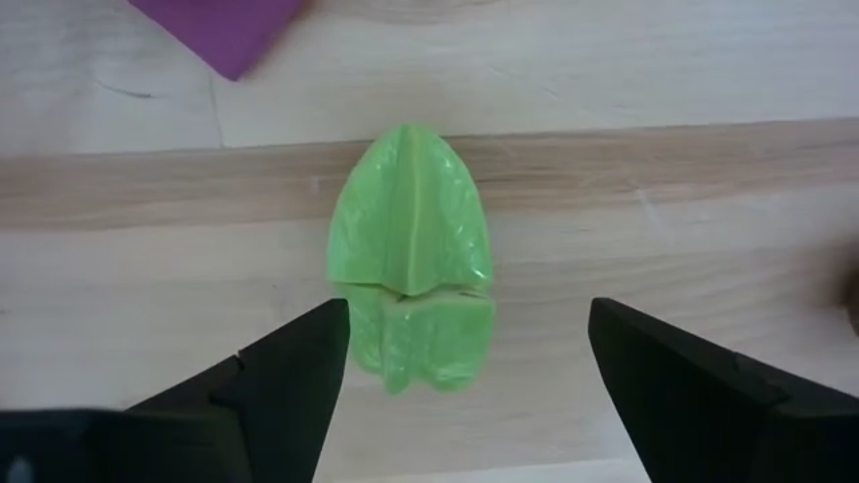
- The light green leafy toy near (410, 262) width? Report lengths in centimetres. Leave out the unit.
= 4.3
